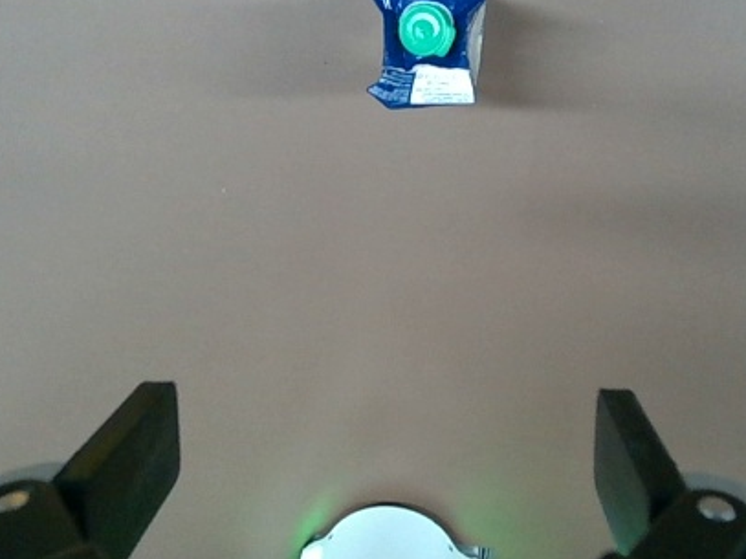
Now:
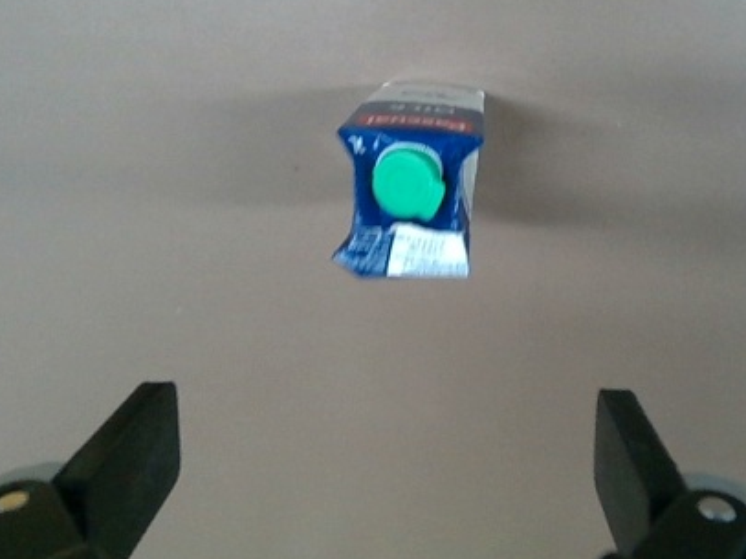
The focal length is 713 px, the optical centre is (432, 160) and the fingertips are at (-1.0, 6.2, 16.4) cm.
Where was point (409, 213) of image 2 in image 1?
[427, 53]
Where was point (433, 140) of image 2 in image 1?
out of view
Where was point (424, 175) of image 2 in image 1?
[439, 22]
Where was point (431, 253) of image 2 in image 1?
[445, 86]
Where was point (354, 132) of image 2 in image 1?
out of view
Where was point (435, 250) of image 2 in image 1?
[447, 84]
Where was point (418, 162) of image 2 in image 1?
[434, 13]
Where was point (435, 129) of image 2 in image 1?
out of view
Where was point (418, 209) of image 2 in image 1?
[434, 49]
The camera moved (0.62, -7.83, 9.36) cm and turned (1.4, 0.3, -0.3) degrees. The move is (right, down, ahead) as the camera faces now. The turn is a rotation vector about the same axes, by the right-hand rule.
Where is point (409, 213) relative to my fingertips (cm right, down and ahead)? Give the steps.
Match in image 1: (427, 53)
Lens distortion: small
With the camera's turn undone = (427, 53) rotated by (-1.4, -0.3, 0.3) degrees = (424, 71)
Shift in y = 71 - 213 = -142 px
Pixels from centre = 71 - 160 = -89 px
Depth = (focal length * move down - pixels from centre * move ahead) / shift = (713 * (-7.83) - (-89) * 9.36) / (-142) = (-5582.79 - (-833.04)) / (-142) = -4749.75 / (-142) = 33.4 cm
Right of the camera = (x - centre x) * depth / focal length = (409 - 432) * 33.4 / 713 = -1.1 cm
Down from the camera = (y - centre y) * depth / focal length = (213 - 160) * 33.4 / 713 = 2.5 cm
From the fingertips = (right, down, depth) - fingertips = (-1.1, 2.5, 33.4) - (-1.0, 6.2, 16.4) = (-0.1, -3.7, 17.0) cm
Between the fingers? no
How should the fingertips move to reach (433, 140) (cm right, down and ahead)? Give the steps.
Match in image 1: out of view, so can't triangulate
Depth ~ 33.8 cm
Right of the camera = (x - centre x) * depth / focal length = (433 - 432) * 33.8 / 713 = 0.0 cm
Down from the camera = (y - centre y) * depth / focal length = (140 - 160) * 33.8 / 713 = -0.9 cm
From the fingertips = (right, down, depth) - fingertips = (0.0, -0.9, 33.8) - (-1.0, 6.2, 16.4) = (1.0, -7.1, 17.4) cm
Between the fingers? no
